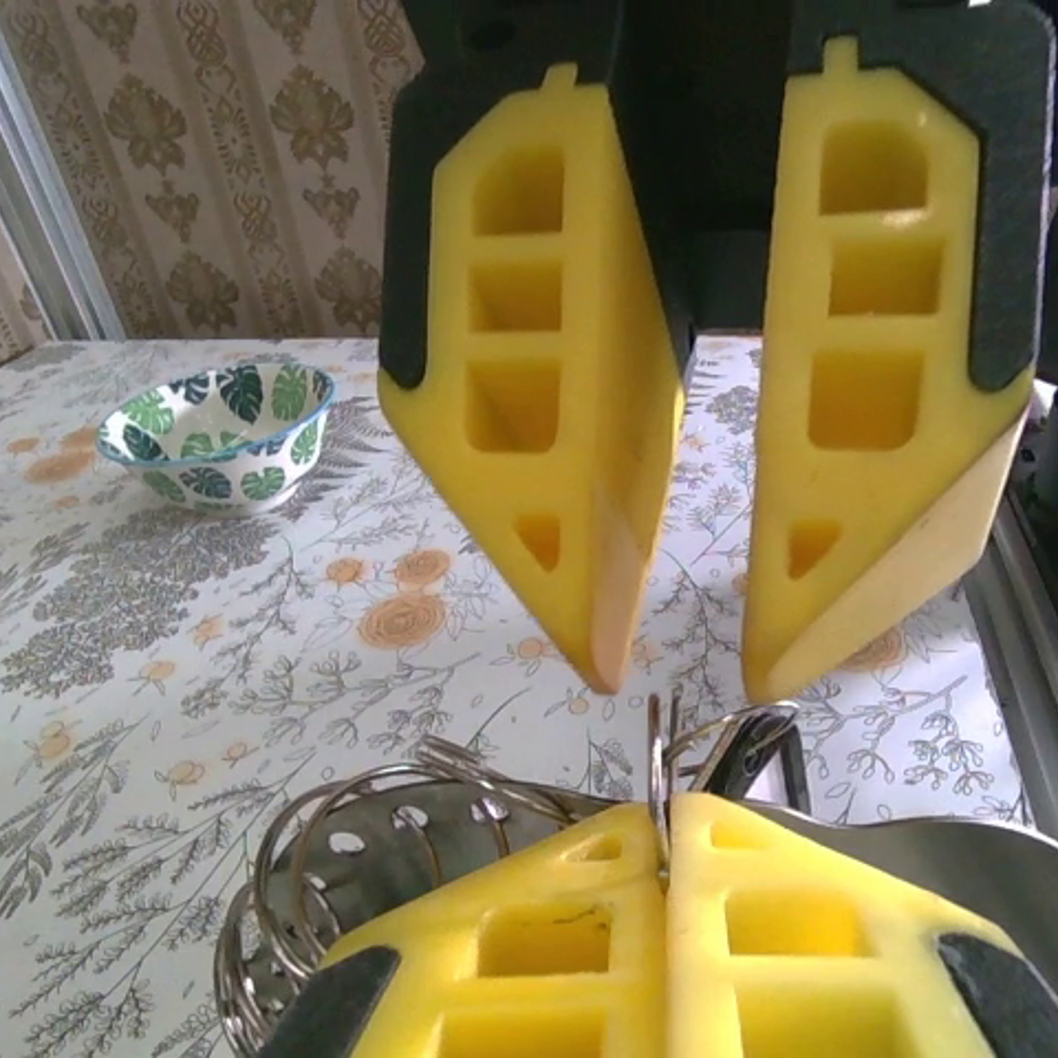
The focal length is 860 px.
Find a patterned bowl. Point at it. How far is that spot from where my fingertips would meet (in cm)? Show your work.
Where the fingertips would meet: at (667, 844), depth ≈ 9.4 cm
Patterned bowl: at (234, 461), depth ≈ 42.8 cm
Forward = object depth - fingertip depth = 42.8 - 9.4 = 33.4 cm
Right of the fingertips ≈ -21.0 cm
Down from the fingertips ≈ -6.9 cm
Straight-line distance = √(forward² + right² + down²) = √(33.4² + (-21.0)² + (-6.9)²) = 40.1 cm
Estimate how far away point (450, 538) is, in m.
0.45
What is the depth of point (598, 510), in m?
0.09
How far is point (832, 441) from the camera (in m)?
0.09
